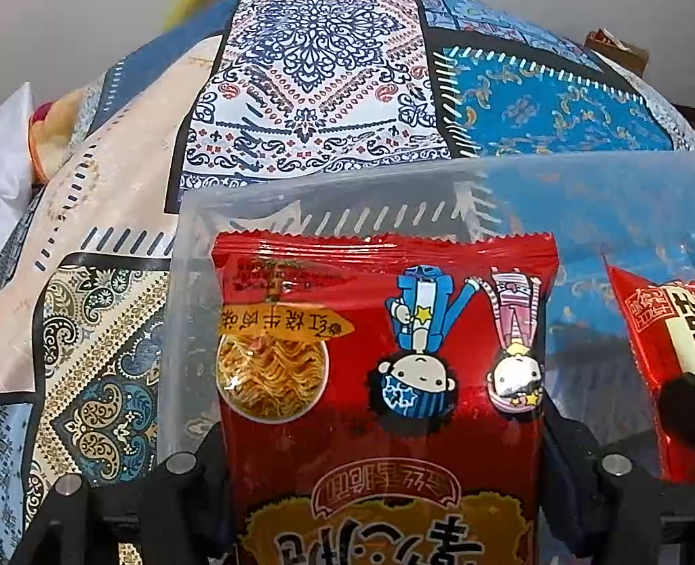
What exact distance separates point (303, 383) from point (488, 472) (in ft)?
0.144

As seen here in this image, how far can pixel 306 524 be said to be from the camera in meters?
0.075

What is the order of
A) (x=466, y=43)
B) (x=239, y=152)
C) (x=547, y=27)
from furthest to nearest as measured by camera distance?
(x=547, y=27), (x=466, y=43), (x=239, y=152)

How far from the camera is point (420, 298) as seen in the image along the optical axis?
0.090 metres

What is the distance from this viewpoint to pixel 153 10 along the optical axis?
888 mm

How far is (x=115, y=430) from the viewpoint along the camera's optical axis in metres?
0.178

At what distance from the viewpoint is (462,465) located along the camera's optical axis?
80 millimetres

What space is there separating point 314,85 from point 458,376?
0.245 meters

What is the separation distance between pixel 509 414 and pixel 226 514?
6.3cm

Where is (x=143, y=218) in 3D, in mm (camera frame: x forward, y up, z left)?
(215, 35, 117)

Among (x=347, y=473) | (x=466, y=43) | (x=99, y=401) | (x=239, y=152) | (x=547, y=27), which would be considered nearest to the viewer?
(x=347, y=473)

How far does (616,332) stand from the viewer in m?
0.168

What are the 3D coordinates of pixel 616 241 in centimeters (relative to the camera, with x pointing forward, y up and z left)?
(19.4, 2.2, -14.6)

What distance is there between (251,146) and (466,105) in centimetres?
14.7

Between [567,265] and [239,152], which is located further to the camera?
[239,152]

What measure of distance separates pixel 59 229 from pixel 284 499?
24.7 centimetres

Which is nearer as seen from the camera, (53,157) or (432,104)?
(432,104)

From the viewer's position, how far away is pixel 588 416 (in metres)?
0.151

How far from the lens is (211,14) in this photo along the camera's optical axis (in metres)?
0.343

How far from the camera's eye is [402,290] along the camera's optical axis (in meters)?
0.090

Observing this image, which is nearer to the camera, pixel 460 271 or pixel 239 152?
pixel 460 271

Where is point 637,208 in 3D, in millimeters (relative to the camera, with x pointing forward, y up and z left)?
(199, 44, -168)

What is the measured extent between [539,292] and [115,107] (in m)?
0.459
